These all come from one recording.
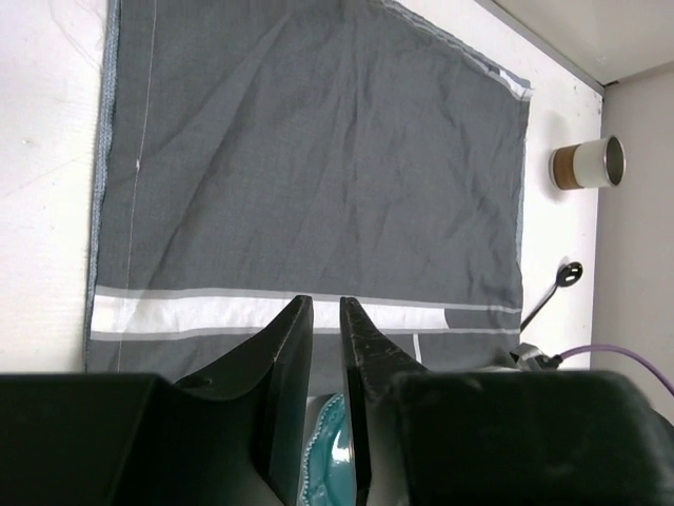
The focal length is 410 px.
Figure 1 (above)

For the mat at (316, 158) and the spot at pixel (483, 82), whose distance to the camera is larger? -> spot at pixel (483, 82)
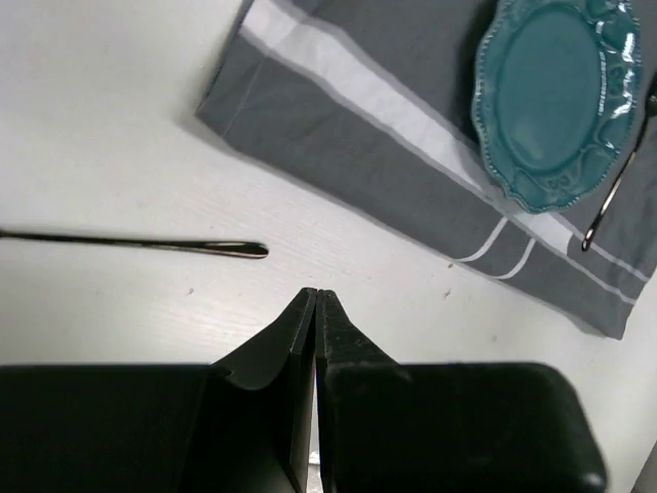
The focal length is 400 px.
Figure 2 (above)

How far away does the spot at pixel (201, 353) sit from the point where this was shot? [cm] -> 28.0
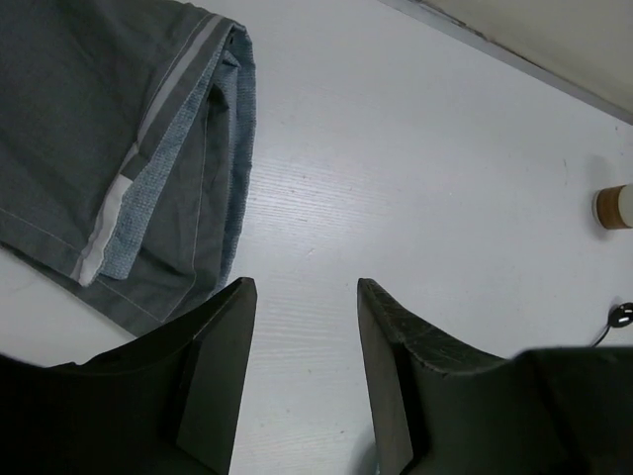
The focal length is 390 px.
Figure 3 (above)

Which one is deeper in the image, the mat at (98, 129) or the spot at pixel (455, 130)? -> spot at pixel (455, 130)
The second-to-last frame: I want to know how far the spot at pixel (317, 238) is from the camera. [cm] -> 29.5
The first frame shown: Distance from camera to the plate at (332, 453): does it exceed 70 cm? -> no
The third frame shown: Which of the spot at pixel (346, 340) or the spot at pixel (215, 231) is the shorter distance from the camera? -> spot at pixel (215, 231)
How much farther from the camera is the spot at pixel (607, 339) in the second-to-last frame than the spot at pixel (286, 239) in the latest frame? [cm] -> 13.4
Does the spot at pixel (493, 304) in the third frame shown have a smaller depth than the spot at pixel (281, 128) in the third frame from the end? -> no
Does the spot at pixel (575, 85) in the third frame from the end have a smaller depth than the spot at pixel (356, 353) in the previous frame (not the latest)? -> no
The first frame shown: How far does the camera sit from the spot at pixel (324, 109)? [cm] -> 38.6
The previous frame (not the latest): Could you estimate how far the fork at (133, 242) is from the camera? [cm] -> 24.4
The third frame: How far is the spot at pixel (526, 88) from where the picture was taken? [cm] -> 56.1
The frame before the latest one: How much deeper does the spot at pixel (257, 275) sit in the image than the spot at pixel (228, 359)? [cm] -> 20.0
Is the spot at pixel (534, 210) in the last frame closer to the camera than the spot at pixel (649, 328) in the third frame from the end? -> yes
